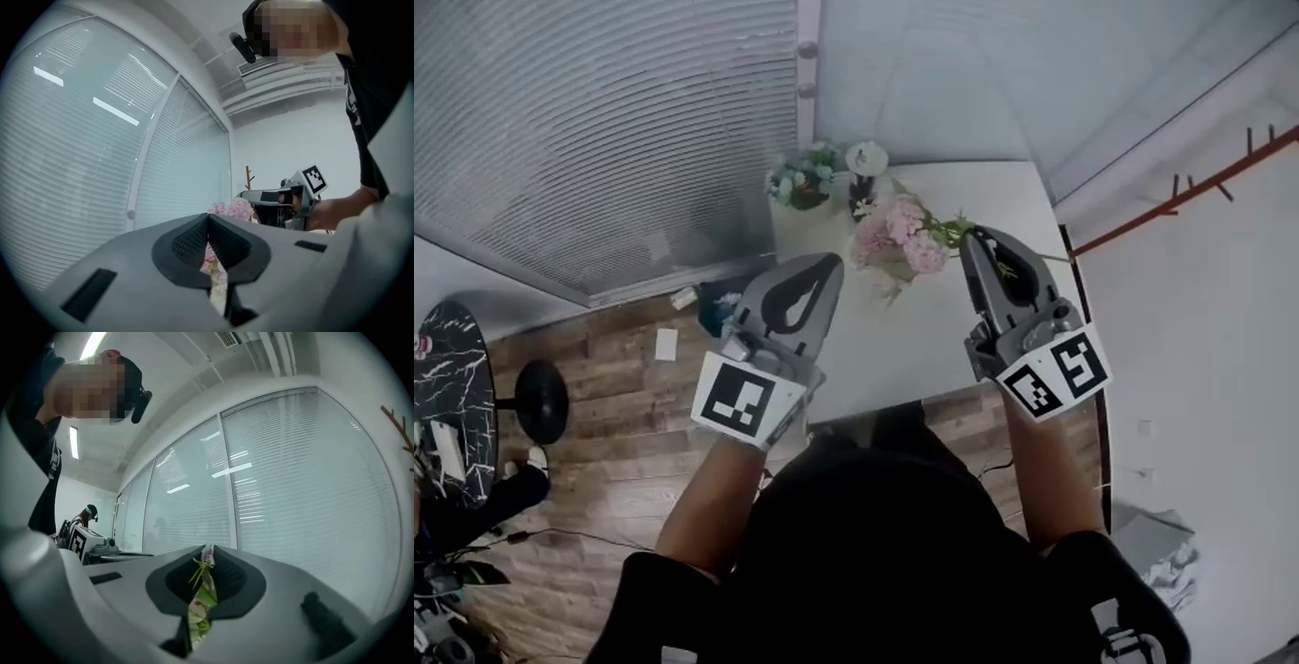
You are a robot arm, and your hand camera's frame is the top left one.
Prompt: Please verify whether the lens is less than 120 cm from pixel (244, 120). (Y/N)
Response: N.

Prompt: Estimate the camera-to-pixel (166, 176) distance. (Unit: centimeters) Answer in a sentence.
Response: Pixel (166, 176) has a depth from the camera of 53.9 cm.

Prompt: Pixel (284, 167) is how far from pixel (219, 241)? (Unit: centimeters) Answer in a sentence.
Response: Pixel (284, 167) lies at a distance from pixel (219, 241) of about 151.7 cm.

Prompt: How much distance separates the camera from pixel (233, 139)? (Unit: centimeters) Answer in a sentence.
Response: The range from the camera to pixel (233, 139) is 168.1 cm.

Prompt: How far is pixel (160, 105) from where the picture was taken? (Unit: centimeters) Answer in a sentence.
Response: Pixel (160, 105) sits 55.3 cm from the camera.

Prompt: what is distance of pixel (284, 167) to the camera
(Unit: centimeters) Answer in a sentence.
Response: From the viewpoint of this photo, pixel (284, 167) is 115.8 cm away.

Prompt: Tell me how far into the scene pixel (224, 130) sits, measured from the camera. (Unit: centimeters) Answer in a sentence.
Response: The camera sees pixel (224, 130) at a depth of 148.3 cm.

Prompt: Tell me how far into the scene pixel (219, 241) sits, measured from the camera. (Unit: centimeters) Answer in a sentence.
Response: Pixel (219, 241) appears at a camera distance of 8.3 cm.

